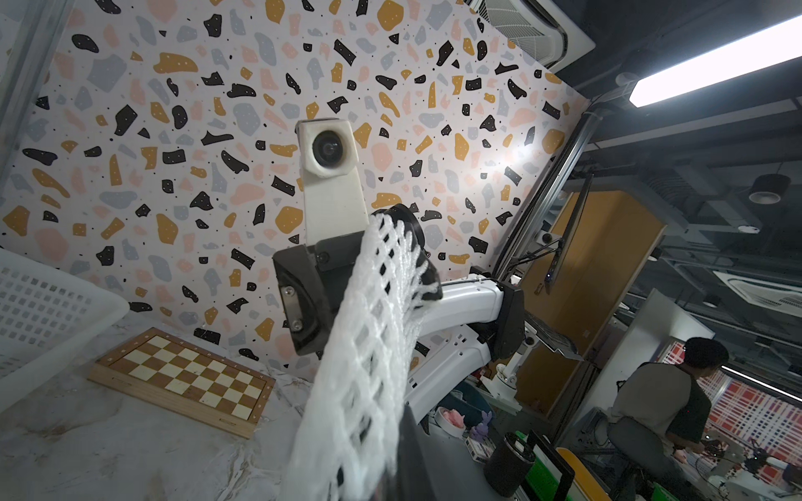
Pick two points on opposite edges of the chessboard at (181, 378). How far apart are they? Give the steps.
Physical size ≈ 11.2 cm
Edges: (170, 409), (194, 345)
Size in the image = √((194 - 170)² + (409 - 345)²) = 68 px
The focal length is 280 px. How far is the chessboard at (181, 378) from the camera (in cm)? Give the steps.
Distance from the camera = focal length · physical size / size in the image = 280 · 11.2 / 68 = 46.1 cm
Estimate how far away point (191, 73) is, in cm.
56.8
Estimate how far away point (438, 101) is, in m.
0.687
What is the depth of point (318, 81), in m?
0.625
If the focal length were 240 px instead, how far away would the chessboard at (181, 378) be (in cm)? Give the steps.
Distance from the camera = focal length · physical size / size in the image = 240 · 11.2 / 68 = 39.5 cm
